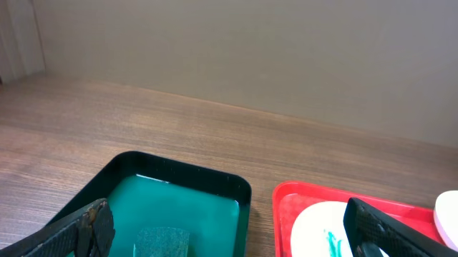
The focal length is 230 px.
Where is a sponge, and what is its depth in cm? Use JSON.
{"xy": [164, 241], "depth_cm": 22.7}
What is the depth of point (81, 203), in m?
0.251
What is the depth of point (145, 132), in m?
0.444
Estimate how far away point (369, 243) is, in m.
0.080
